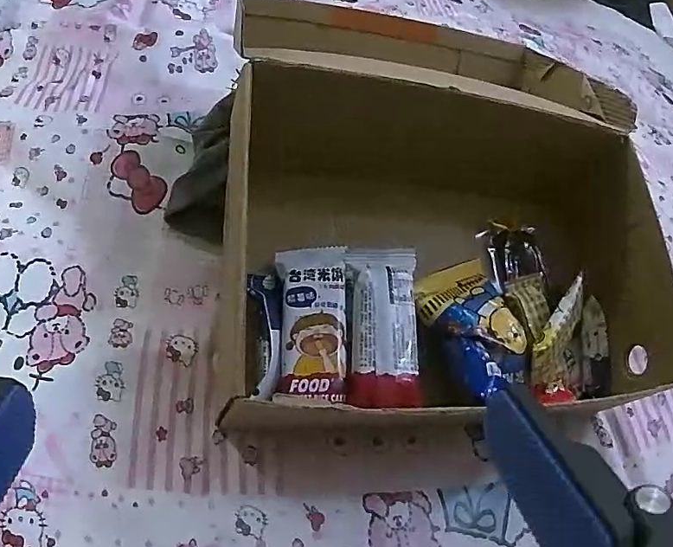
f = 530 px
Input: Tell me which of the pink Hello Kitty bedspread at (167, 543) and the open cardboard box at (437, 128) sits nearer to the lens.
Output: The pink Hello Kitty bedspread
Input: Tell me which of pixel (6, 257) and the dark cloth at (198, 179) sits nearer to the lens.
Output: Pixel (6, 257)
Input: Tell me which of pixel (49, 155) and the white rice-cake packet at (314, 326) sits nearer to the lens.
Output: The white rice-cake packet at (314, 326)
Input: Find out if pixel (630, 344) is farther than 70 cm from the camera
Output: No
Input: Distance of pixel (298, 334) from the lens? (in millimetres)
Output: 295 mm
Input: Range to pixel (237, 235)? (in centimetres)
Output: 23.2 cm
